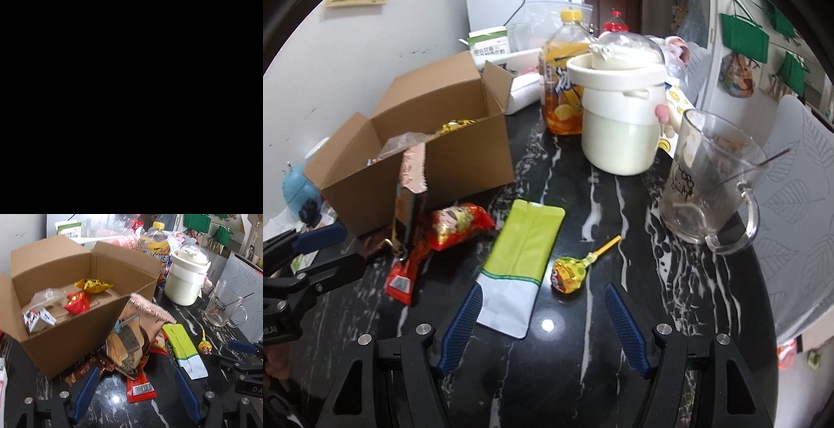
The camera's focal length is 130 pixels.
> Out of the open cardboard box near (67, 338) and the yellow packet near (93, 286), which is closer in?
The open cardboard box.
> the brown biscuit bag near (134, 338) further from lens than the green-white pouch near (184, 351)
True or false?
False.
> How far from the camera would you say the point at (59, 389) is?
~0.145 metres.
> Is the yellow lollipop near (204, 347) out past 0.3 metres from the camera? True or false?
False.
